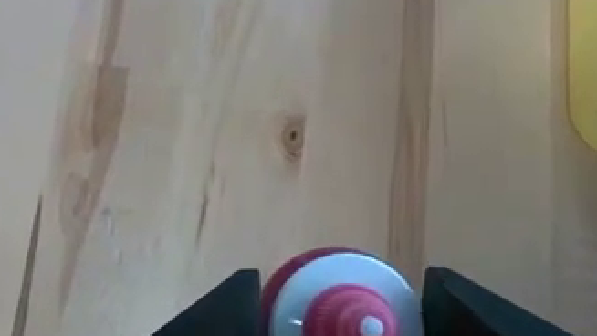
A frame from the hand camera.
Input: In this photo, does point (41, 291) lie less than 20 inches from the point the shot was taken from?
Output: yes
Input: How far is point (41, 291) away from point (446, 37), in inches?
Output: 6.6
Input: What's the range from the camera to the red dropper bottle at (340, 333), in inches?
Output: 3.8
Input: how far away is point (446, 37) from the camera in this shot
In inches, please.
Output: 8.8
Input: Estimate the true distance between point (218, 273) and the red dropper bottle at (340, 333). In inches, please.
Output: 4.1
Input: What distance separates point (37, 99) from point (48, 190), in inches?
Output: 1.3
